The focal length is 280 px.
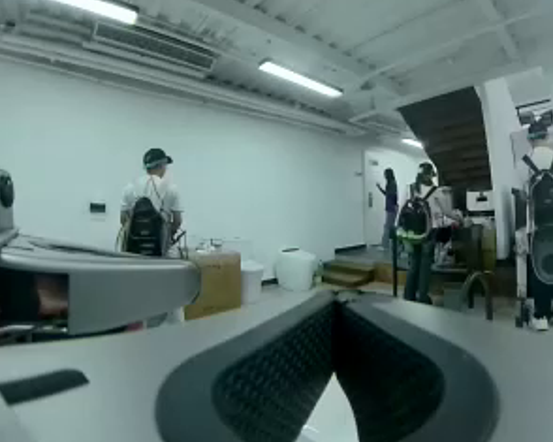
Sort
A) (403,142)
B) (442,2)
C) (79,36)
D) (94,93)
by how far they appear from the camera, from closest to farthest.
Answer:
1. (442,2)
2. (79,36)
3. (94,93)
4. (403,142)

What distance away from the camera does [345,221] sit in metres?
5.126

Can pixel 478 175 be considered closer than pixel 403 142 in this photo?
Yes

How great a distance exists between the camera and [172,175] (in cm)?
346.1

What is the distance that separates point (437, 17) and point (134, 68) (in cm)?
314.8

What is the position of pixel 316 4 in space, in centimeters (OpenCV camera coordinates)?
(28.8, -185.2, 197.9)

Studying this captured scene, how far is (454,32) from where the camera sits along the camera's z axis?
2103 millimetres

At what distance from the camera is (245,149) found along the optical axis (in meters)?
3.990

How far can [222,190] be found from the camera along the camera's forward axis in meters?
3.826

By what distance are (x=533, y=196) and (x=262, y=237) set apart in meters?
3.317

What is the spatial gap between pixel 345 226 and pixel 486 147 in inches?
111.78

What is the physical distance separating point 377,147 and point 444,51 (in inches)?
125.12

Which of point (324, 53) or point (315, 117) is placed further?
point (315, 117)

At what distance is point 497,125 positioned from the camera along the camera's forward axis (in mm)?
2934

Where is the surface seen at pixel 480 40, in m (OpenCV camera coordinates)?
(2.180, -1.879, 2.137)

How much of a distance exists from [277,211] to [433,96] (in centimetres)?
295.8

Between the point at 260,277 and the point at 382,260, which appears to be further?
the point at 382,260

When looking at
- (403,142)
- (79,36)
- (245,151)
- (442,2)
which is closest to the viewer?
(442,2)

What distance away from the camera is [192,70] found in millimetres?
2859

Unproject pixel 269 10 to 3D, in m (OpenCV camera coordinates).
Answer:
(-0.131, -1.851, 2.106)

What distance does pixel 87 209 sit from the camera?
296.5 cm

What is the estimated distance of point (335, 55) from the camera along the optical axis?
269.2 cm

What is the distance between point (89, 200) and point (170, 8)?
2.153 metres
